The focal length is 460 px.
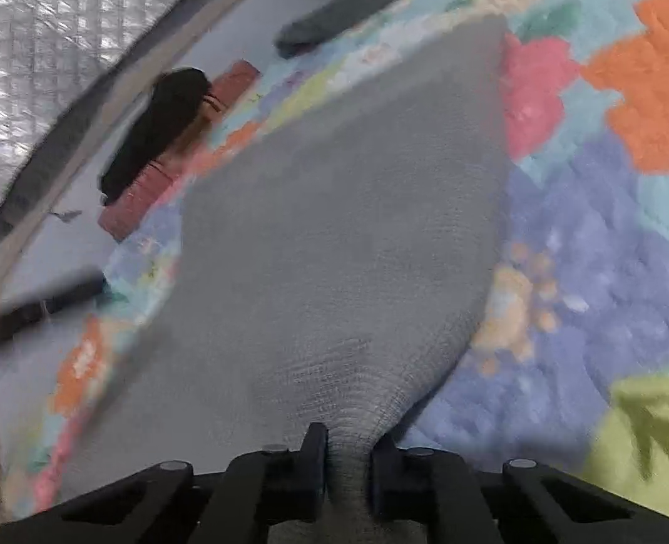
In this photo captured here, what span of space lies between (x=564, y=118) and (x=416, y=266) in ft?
0.35

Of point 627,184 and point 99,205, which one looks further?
point 99,205

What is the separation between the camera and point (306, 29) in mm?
693

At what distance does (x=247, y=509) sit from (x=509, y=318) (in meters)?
0.12

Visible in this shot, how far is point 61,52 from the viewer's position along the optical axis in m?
0.89

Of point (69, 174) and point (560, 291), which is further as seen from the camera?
point (69, 174)

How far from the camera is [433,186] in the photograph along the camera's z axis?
0.641ft

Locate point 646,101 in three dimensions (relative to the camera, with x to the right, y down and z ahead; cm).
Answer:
(13.5, -8.0, 16.3)

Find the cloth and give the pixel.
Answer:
(340, 218)

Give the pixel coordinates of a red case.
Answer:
(178,168)

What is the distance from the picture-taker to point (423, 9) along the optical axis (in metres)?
0.45

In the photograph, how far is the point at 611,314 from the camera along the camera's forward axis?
0.432 ft

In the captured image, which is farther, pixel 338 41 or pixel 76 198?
pixel 76 198

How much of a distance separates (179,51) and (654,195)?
3.948 ft

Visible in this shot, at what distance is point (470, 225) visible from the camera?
17.4cm

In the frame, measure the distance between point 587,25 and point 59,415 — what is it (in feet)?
2.35

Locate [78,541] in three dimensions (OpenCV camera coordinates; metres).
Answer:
(-0.039, 0.039, 0.054)

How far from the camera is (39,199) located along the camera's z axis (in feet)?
3.01

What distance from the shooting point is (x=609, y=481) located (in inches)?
4.09
